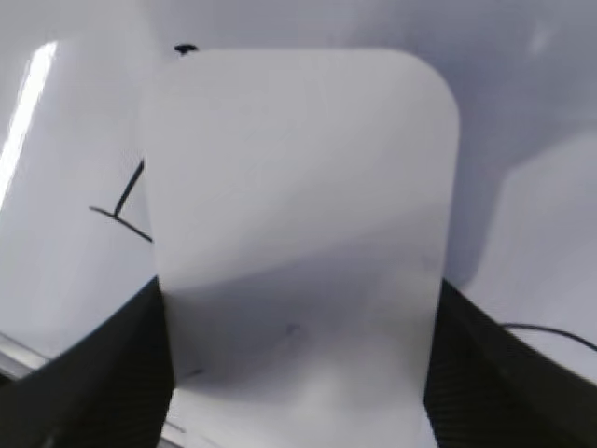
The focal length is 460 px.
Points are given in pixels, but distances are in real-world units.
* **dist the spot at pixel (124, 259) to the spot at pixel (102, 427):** 13 cm
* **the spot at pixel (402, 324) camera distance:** 10 cm
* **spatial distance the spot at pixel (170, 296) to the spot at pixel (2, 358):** 19 cm
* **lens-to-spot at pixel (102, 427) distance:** 7 cm
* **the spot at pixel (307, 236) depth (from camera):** 9 cm
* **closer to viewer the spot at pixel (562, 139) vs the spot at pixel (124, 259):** the spot at pixel (562, 139)
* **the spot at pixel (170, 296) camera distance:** 10 cm
